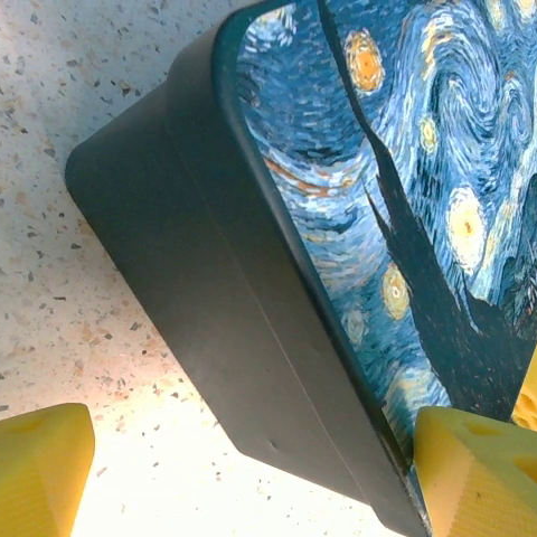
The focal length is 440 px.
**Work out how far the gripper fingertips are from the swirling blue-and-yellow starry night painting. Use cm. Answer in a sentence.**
From the end effector fingertips to the swirling blue-and-yellow starry night painting it is 7.6cm.

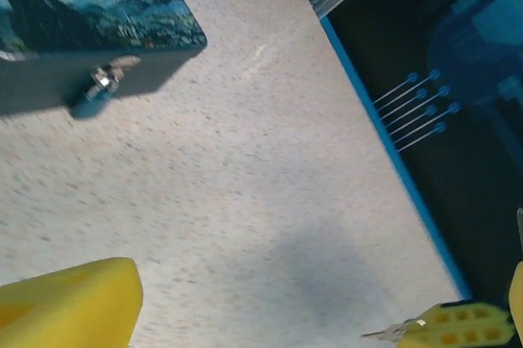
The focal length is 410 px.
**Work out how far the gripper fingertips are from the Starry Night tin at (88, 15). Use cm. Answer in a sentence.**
From the end effector fingertips to the Starry Night tin it is 25.3cm.

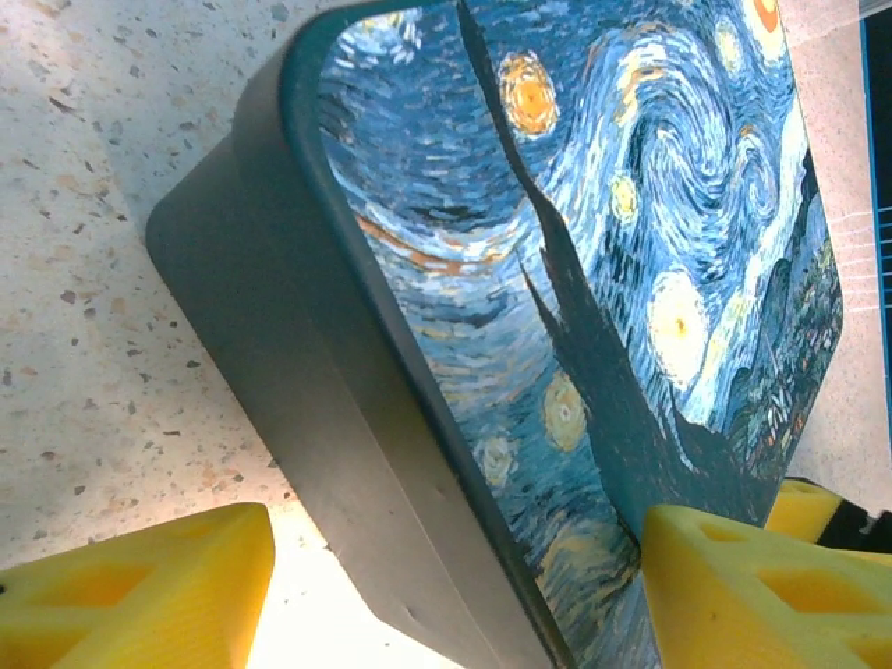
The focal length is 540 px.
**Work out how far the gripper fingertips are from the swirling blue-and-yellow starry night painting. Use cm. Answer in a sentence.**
From the end effector fingertips to the swirling blue-and-yellow starry night painting it is 6.2cm.

